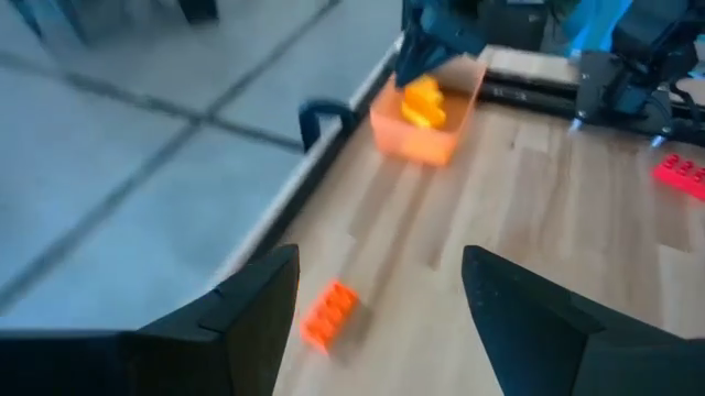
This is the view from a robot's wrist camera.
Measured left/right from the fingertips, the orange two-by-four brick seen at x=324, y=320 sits 41mm to the left.
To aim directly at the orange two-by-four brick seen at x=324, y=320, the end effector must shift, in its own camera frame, down.
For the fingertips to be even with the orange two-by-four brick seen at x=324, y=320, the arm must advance 195mm.
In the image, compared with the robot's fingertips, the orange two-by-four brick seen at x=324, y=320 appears lower.
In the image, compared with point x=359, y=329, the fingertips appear higher.
